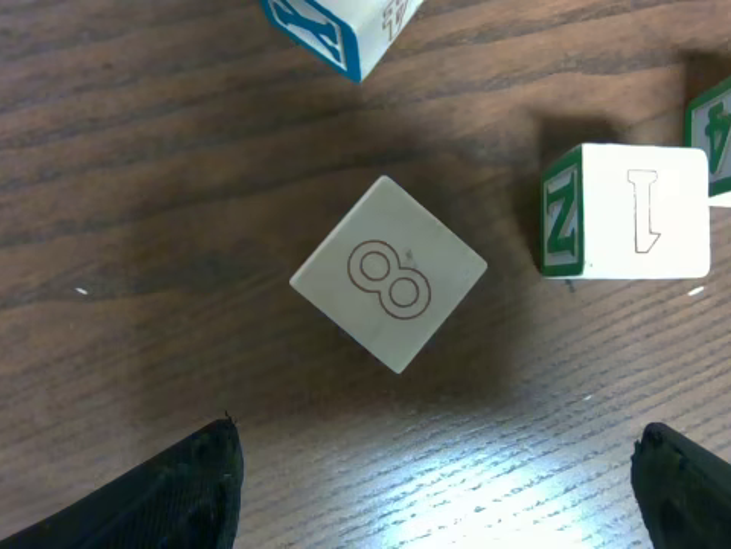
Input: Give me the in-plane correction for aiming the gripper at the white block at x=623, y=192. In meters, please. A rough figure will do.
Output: Correction is 0.04 m to the right and 0.04 m up.
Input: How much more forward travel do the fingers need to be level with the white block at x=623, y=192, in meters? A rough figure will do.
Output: Estimated 0.04 m.
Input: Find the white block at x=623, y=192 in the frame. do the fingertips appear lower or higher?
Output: In the frame, the fingertips appear lower than the white block at x=623, y=192.
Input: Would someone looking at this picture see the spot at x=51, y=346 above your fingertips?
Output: Yes.
